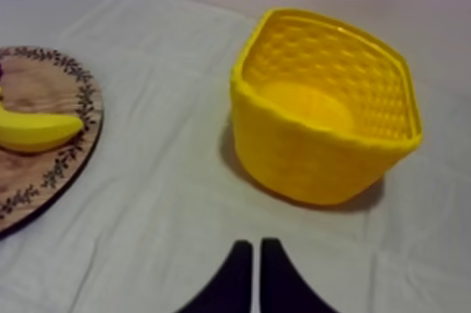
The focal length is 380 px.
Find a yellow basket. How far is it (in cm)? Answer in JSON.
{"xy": [323, 106], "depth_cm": 47.5}
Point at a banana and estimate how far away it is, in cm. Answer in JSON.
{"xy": [29, 133], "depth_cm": 30.4}
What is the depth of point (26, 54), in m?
0.40
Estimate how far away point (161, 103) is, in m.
0.41
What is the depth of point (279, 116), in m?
0.29
